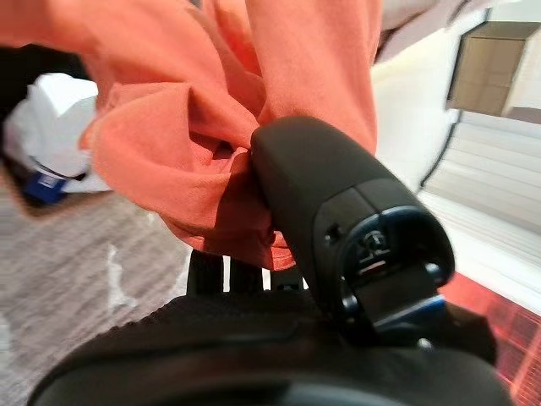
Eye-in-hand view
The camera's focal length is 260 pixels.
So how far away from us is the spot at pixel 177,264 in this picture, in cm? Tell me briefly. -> The z-distance from the camera to the spot at pixel 177,264 is 80.6 centimeters.
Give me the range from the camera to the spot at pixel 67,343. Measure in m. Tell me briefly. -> The spot at pixel 67,343 sits 0.661 meters from the camera.
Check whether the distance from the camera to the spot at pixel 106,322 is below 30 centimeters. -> no
